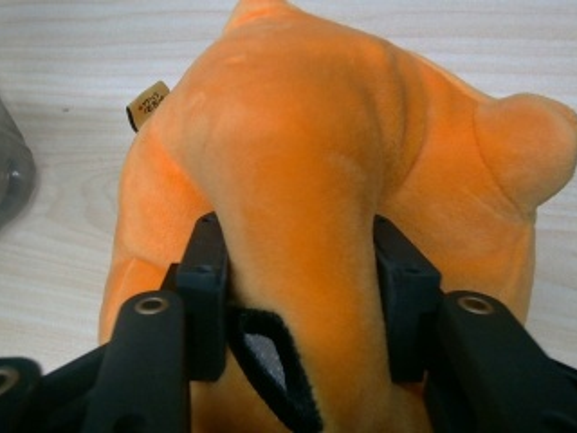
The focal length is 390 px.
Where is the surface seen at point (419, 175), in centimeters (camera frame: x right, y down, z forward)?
(3.7, -1.1, 11.4)

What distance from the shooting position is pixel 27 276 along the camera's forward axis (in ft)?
0.592

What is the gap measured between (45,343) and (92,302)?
0.095 ft

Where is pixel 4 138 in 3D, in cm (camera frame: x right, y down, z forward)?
(-15.5, -4.3, 20.1)

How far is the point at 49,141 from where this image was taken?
0.646 ft

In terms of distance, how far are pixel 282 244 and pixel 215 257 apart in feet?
0.048

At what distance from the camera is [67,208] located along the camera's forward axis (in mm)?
187

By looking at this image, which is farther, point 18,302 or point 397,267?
point 18,302

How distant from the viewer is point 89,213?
0.185 metres

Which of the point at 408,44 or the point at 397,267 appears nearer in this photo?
the point at 397,267

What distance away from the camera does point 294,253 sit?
0.250ft

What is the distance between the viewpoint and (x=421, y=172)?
0.114 metres

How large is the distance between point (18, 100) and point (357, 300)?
0.735 feet

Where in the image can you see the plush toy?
[307, 116]

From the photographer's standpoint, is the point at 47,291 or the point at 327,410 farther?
the point at 47,291

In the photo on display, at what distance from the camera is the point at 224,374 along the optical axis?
0.075 metres

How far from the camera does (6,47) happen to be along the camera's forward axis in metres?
0.215

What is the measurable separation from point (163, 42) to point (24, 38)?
8.9 cm
